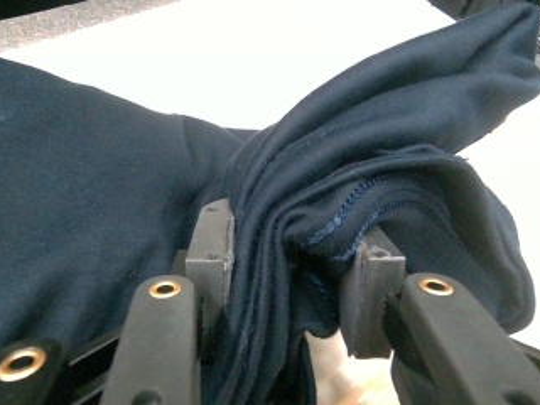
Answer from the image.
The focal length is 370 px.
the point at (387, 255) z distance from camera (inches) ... 3.0
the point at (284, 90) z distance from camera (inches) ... 10.9
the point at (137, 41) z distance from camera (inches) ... 11.7
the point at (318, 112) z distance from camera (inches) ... 3.4
